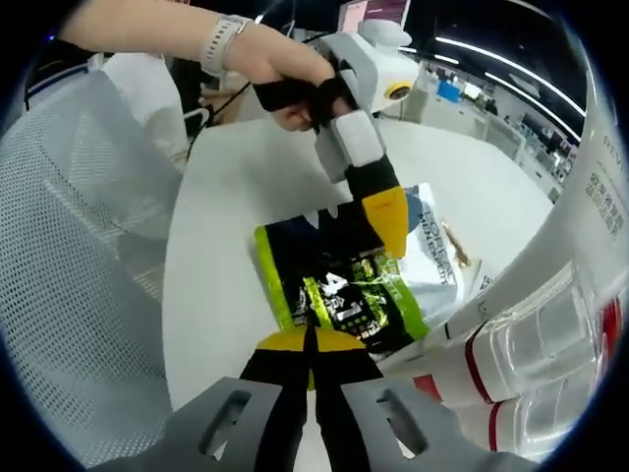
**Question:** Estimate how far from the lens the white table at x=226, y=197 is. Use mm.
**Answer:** Around 202 millimetres.

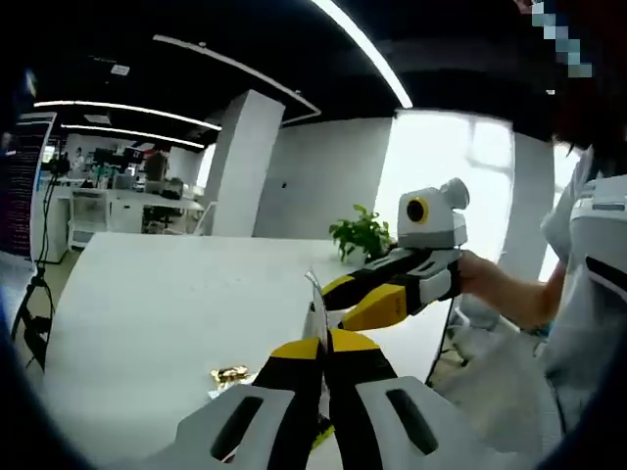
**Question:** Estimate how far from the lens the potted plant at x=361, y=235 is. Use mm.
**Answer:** Around 1130 millimetres.

